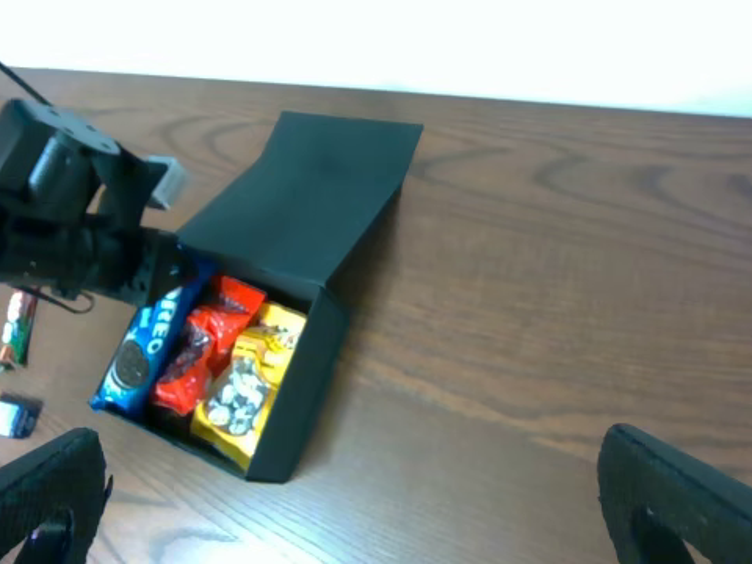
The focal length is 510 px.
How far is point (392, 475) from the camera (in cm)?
45.9
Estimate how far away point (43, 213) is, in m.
0.337
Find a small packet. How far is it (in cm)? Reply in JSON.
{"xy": [218, 320], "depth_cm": 51.8}
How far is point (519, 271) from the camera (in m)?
0.493
